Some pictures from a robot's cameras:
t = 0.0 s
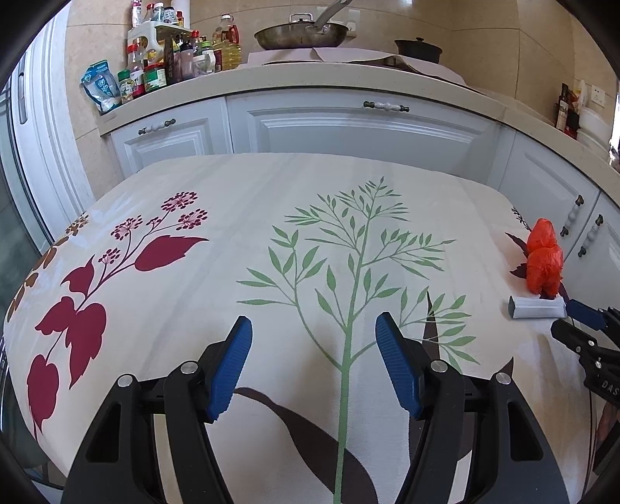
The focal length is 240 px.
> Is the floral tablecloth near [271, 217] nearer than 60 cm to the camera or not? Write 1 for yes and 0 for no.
1
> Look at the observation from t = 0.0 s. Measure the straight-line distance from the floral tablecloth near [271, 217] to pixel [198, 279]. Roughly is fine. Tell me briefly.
About 10 cm.
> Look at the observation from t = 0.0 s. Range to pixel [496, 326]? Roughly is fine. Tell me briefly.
Roughly 14 cm.
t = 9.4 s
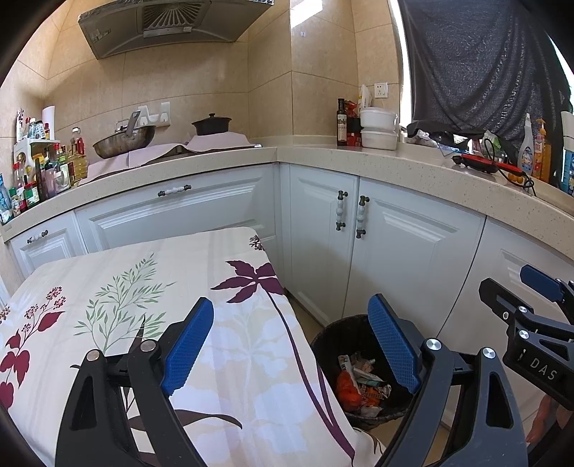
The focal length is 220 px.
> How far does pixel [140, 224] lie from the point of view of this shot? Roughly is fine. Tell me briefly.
63 cm, roughly.
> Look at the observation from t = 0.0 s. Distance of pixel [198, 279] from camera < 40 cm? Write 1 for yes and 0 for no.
1
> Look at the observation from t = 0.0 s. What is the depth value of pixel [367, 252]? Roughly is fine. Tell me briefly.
About 20 cm.
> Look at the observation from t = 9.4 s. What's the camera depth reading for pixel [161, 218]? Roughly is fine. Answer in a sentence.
It's 67 cm away.
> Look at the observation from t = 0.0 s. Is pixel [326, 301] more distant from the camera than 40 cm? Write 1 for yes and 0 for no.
0
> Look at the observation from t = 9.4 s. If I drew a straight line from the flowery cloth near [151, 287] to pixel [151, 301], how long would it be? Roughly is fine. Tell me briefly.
Estimated: 4 cm.
